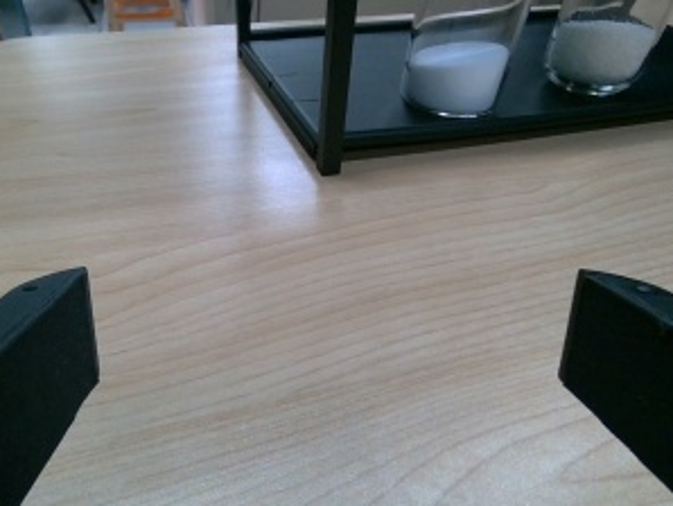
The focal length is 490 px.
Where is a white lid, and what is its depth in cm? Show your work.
Location: (613, 28)
Endpoints: (601, 21), (601, 84)
Size in the image = 84 - 21 = 63 px
True size: about 3.7 cm
Distance = focal length * true size / size in the image = 490 * 3.7 / 63 = 28.8 cm
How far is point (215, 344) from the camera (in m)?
0.167
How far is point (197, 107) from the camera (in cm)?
31.9
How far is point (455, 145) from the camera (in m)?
0.281
